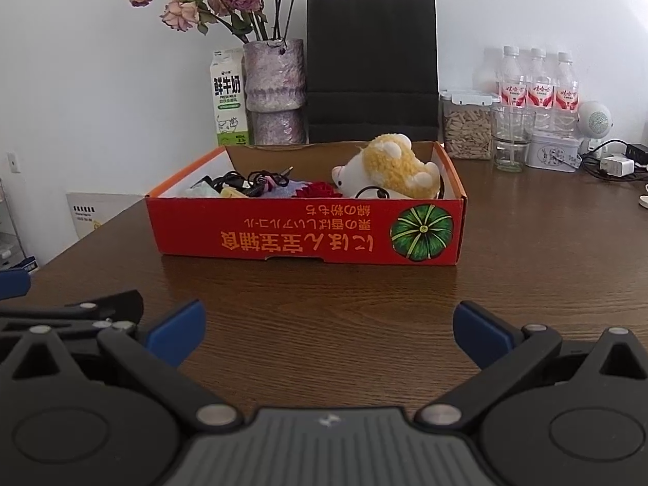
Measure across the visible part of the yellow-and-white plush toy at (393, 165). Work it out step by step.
Physical size ≈ 11.6 cm
Edge pixels: (344, 165), (437, 166)
Apparent size = sqrt((437 - 344)^2 + (166 - 165)^2) = 93 px
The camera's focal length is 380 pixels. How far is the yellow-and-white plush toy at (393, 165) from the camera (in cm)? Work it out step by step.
Distance from the camera = focal length * physical size / apparent size = 380 * 11.6 / 93 = 47.4 cm
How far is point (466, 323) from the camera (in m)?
0.118
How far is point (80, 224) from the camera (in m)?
1.210
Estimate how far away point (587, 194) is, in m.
0.512
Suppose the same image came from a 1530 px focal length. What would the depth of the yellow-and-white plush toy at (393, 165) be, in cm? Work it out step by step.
Distance from the camera = focal length * physical size / apparent size = 1530 * 11.6 / 93 = 190.8 cm
